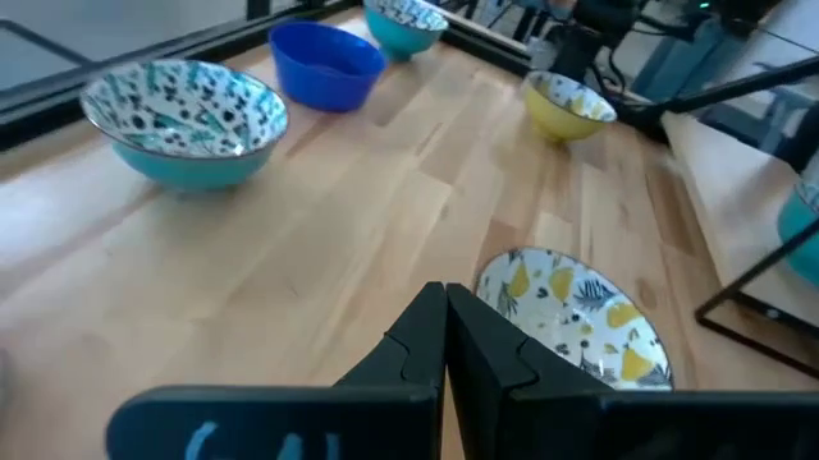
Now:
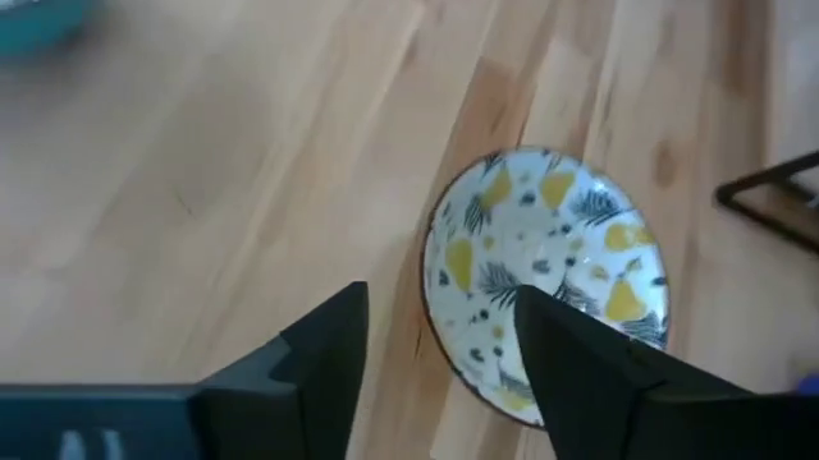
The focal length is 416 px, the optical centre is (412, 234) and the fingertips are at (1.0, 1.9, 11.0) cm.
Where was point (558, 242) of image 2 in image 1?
[571, 327]
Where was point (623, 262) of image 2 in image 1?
[625, 334]
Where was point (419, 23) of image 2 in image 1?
[448, 196]
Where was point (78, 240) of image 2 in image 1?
[217, 304]
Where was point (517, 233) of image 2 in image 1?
[539, 321]
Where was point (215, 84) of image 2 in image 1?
[317, 221]
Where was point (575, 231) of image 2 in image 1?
[582, 318]
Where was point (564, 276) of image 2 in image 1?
[582, 356]
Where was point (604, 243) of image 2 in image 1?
[607, 323]
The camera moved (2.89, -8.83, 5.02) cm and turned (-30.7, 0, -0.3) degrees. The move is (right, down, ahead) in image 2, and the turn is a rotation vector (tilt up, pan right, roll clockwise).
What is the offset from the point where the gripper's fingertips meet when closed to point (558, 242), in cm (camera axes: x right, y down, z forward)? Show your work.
Match in image 1: (571, 327)
Lens distortion: small
With the camera's turn undone = (571, 327) rotated by (30.7, 0, 0.3) degrees = (575, 99)
Disparity in y = 99 - 242 = -143 px
Pixels from centre = 99 - 234 = -135 px
Depth = (focal length * move down - pixels from centre * move ahead) / disparity = (416 * (-8.83) - (-135) * 5.02) / (-143) = (-3673.28 - (-677.7)) / (-143) = -2995.58 / (-143) = 20.9 cm
Right of the camera = (x - centre x) * depth / focal length = (558 - 412) * 20.9 / 416 = 7.3 cm
Down from the camera = (y - centre y) * depth / focal length = (242 - 234) * 20.9 / 416 = 0.4 cm
From the fingertips = (right, down, depth) - fingertips = (7.3, 0.4, 20.9) - (1.0, 1.9, 11.0) = (6.3, -1.5, 9.9) cm
Between the fingers? no
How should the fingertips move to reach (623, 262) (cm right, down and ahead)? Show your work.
Match in image 1: (625, 334)
Lens distortion: small
With the camera's turn undone = (625, 334) rotated by (30.7, 0, 0.3) degrees = (629, 107)
Disparity in y = 107 - 262 = -155 px
Pixels from centre = 107 - 234 = -127 px
Depth = (focal length * move down - pixels from centre * move ahead) / disparity = (416 * (-8.83) - (-127) * 5.02) / (-155) = (-3673.28 - (-637.54)) / (-155) = -3035.74 / (-155) = 19.6 cm
Right of the camera = (x - centre x) * depth / focal length = (623 - 412) * 19.6 / 416 = 9.9 cm
Down from the camera = (y - centre y) * depth / focal length = (262 - 234) * 19.6 / 416 = 1.3 cm
From the fingertips = (right, down, depth) - fingertips = (9.9, 1.3, 19.6) - (1.0, 1.9, 11.0) = (8.9, -0.6, 8.6) cm
Between the fingers? no
